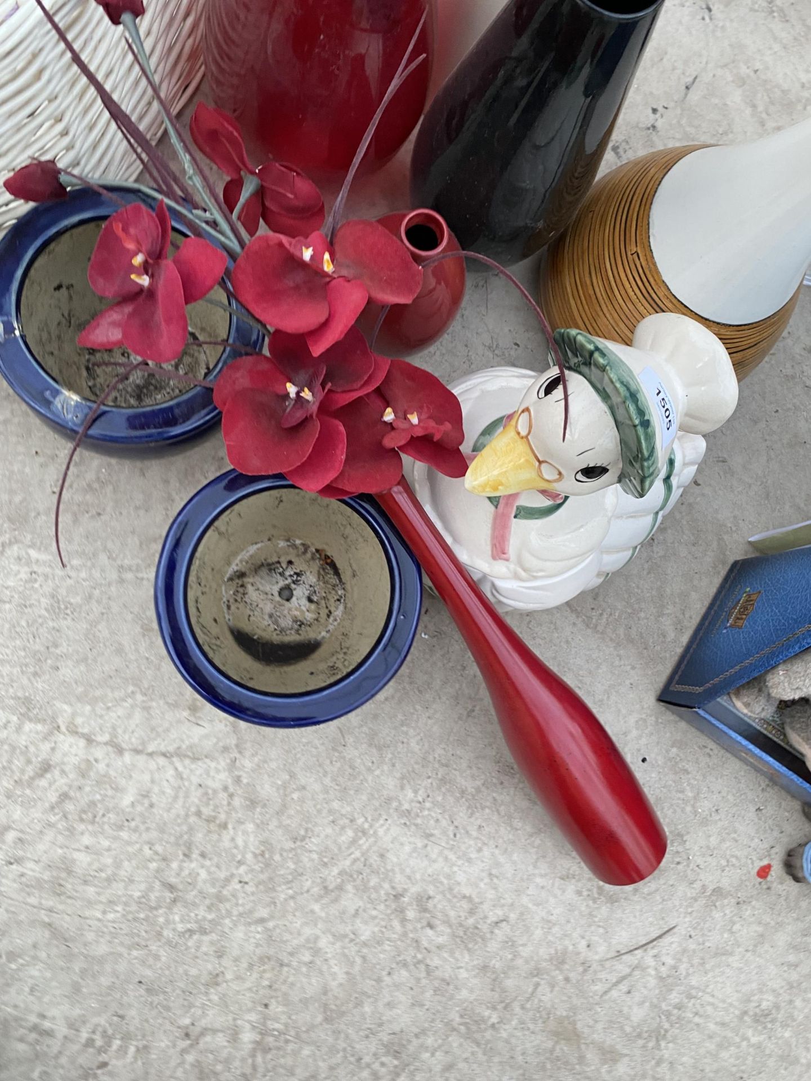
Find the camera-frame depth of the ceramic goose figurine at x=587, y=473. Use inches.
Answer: About 27.8 in
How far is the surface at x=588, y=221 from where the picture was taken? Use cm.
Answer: About 96.0 cm
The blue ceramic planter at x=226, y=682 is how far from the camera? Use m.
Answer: About 0.819 m
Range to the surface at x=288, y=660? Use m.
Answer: About 0.929 m
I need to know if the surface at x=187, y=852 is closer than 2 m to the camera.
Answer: Yes
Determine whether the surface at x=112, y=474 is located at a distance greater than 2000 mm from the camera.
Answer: No
